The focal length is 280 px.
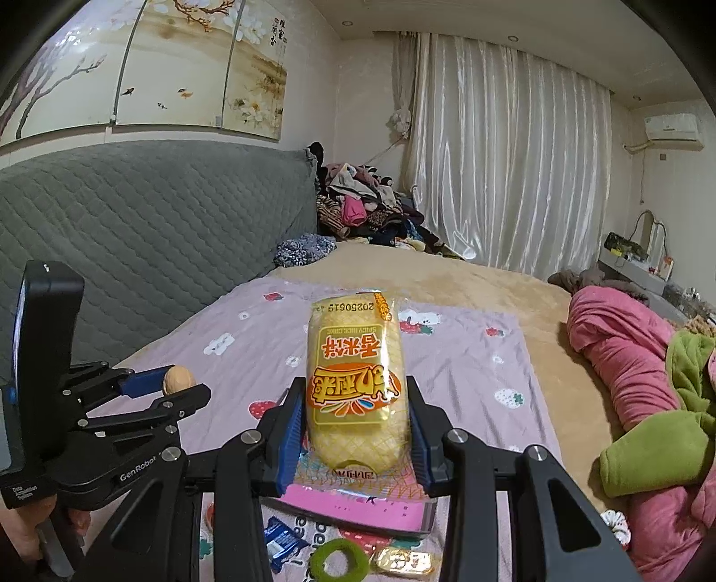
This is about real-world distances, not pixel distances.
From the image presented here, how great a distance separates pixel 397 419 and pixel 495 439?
0.480 meters

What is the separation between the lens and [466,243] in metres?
2.244

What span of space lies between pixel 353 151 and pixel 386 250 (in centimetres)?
143.6

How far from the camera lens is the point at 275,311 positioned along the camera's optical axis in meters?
0.817

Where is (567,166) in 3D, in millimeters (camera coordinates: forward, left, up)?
(1782, -2056, 1425)

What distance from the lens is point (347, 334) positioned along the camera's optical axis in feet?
0.363

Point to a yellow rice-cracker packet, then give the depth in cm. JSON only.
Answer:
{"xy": [355, 381], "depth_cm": 9.7}

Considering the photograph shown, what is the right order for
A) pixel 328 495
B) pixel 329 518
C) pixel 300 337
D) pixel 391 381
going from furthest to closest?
pixel 300 337 > pixel 328 495 > pixel 329 518 > pixel 391 381

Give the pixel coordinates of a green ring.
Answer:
(339,559)

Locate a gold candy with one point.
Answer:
(405,562)

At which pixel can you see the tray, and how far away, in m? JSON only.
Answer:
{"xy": [358, 508], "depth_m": 0.335}

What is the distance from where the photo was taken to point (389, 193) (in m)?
1.979

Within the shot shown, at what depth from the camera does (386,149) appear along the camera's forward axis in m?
2.287

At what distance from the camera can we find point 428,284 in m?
1.139

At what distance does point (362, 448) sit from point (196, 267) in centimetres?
94.3

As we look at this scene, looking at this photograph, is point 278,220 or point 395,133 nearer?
point 278,220

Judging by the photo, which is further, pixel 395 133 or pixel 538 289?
pixel 395 133

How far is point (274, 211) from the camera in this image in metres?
1.249

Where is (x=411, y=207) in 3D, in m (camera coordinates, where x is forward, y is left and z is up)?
(2.314, -0.495, 0.953)

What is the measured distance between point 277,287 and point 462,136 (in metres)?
2.132

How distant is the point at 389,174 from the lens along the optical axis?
7.788 ft
